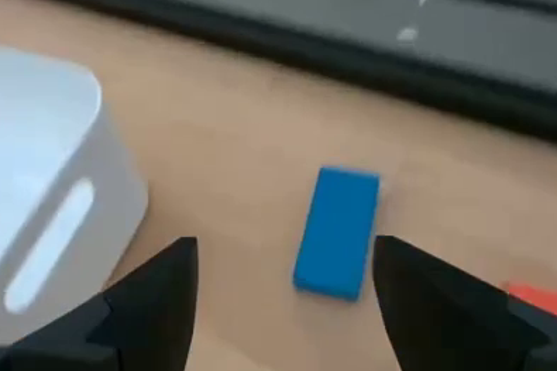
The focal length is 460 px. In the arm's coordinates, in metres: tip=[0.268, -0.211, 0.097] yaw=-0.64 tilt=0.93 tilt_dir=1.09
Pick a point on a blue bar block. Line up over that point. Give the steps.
Blue bar block: pixel (333, 250)
Spot straight below the gripper: (316, 342)
Error right in the picture ~ 0.011 m
Error up in the picture ~ 0.037 m
Picture right, in the arm's axes = (cos(yaw), sin(yaw)) = (cos(-0.64), sin(-0.64)) = (0.802, -0.597)
Picture up, in the arm's axes = (-sin(yaw), cos(yaw)) = (0.597, 0.802)
Move = error right * picture right + error up * picture up = 0.011 * (0.802, -0.597) + 0.037 * (0.597, 0.802) = (0.031, 0.023) m
New position = tip + move = (0.268, -0.211) + (0.031, 0.023) = (0.299, -0.188) m
Length of the move = sqrt(0.031**2 + 0.023**2) = 0.039 m
Lined up already (within 0.02 m)? 0.039 >= 0.02, so no
